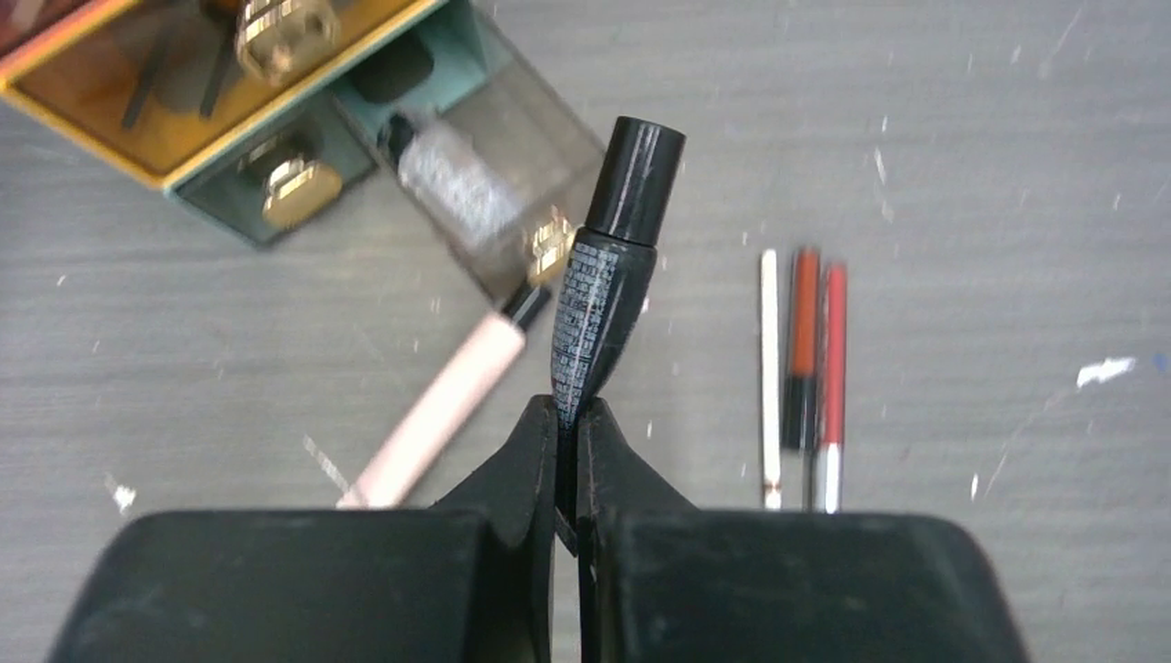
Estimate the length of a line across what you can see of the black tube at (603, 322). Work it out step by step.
Real span ≈ 1.5 cm
Edges: (558, 309), (630, 331)
Apparent span = √((630 − 558)² + (331 − 309)²) = 75 px
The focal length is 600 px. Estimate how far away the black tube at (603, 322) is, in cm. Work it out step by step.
Distance from the camera = focal length × real span ÷ apparent span = 600 × 1.5 ÷ 75 = 12.0 cm
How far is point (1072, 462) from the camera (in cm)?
29.0
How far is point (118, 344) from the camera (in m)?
0.314
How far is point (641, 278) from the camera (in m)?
0.118
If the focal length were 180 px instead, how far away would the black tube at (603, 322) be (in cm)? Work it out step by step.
Distance from the camera = focal length × real span ÷ apparent span = 180 × 1.5 ÷ 75 = 3.6 cm
